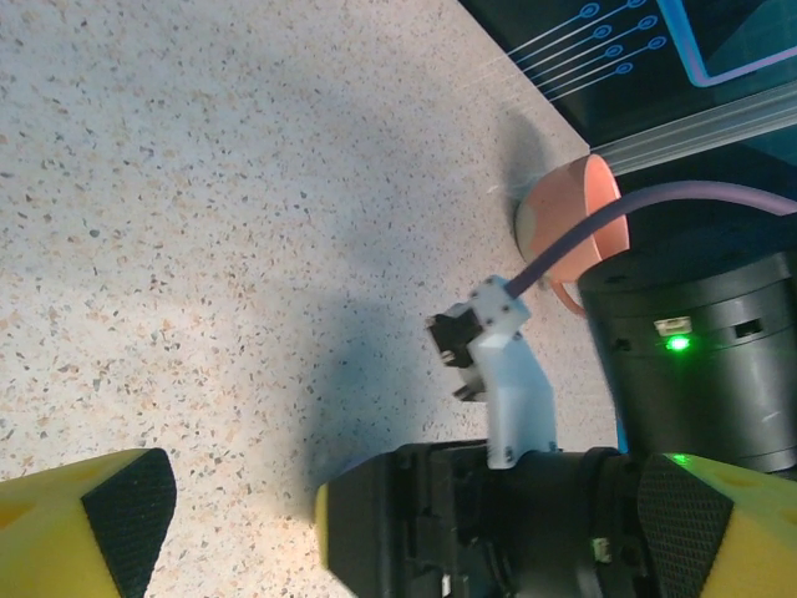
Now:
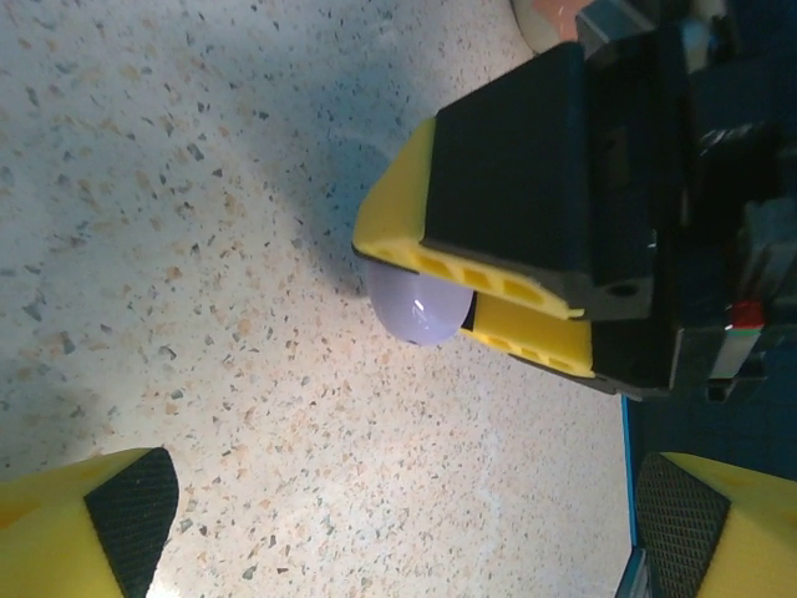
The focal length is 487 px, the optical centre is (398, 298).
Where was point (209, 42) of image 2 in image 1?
[322, 331]
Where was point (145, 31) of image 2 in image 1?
[295, 335]
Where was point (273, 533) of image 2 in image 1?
out of view
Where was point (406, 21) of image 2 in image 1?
[433, 283]
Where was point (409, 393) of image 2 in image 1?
hidden
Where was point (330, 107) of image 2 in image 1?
[381, 349]
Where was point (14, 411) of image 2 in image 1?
[227, 520]
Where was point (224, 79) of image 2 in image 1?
[327, 348]
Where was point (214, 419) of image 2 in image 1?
[304, 533]
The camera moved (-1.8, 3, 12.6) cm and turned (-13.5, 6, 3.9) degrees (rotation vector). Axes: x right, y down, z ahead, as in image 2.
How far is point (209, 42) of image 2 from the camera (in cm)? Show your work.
Same point in image 1: (322, 331)
Lens distortion: small
With the camera's turn undone = (322, 331) rotated by (13.5, -6, -3.9) degrees = (266, 222)
Shift in y = 222 - 42 = 180 px
Pixels from centre = 222 - 298 = -76 px
Depth = (focal length * move down - pixels from centre * move ahead) / shift = (487 * 3 - (-76) * 12.6) / 180 = (1461 - (-957.6)) / 180 = 2418.6 / 180 = 13.4 cm
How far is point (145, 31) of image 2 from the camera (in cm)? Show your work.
Same point in image 1: (295, 335)
Lens distortion: small
With the camera's turn undone = (295, 335) rotated by (13.5, -6, -3.9) degrees = (238, 228)
Shift in y = 228 - 31 = 197 px
Pixels from centre = 228 - 298 = -70 px
Depth = (focal length * move down - pixels from centre * move ahead) / shift = (487 * 3 - (-70) * 12.6) / 197 = (1461 - (-882)) / 197 = 2343 / 197 = 11.9 cm
